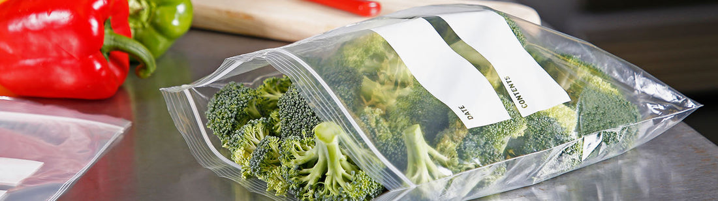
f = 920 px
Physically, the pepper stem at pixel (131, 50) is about five centimetres in length.
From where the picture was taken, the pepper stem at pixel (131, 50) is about eighty-one centimetres away.
